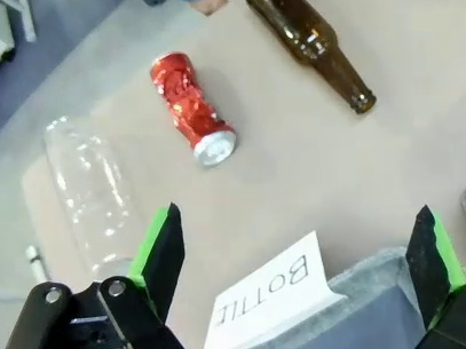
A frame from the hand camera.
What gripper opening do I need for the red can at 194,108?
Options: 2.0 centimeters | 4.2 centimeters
4.2 centimeters
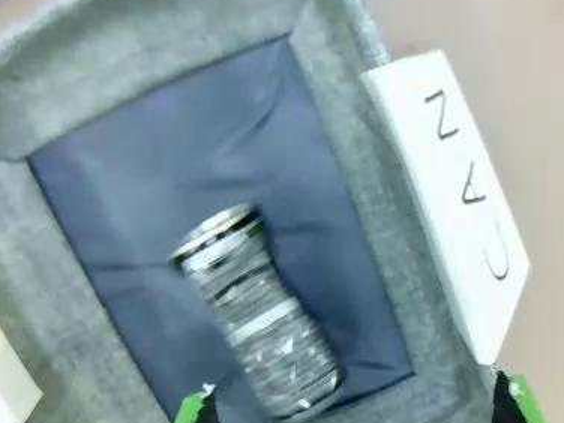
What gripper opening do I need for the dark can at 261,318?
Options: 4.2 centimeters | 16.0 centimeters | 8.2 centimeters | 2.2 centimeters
4.2 centimeters
